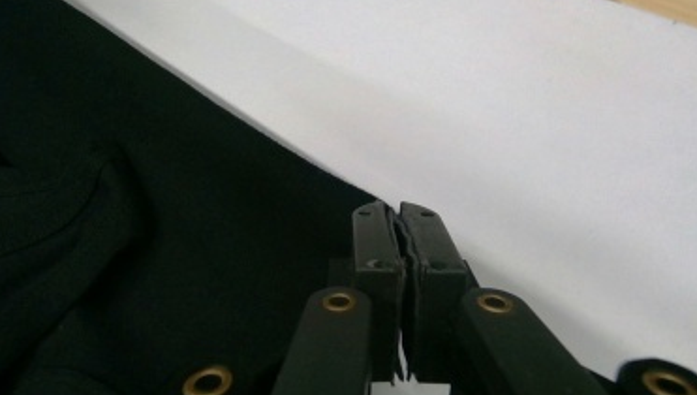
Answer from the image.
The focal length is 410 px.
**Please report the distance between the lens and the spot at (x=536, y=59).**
247 millimetres.

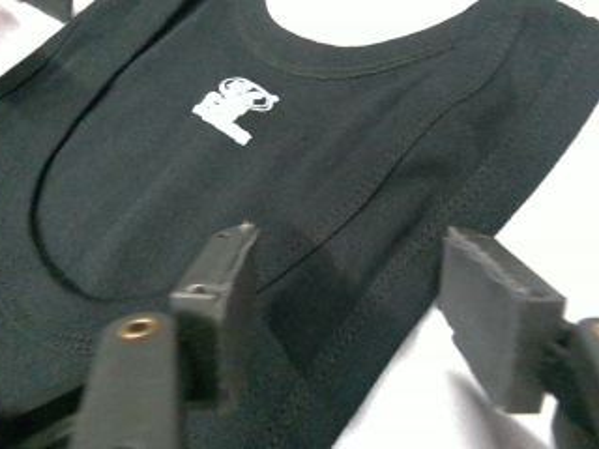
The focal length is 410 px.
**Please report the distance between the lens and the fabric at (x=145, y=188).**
135 millimetres.

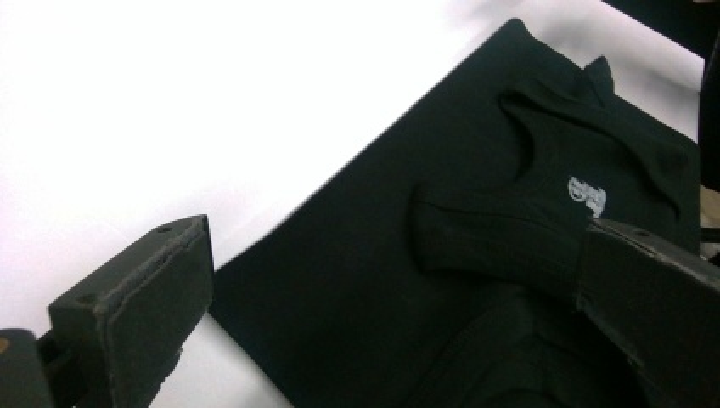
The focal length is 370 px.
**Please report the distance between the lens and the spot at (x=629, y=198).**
238 millimetres.

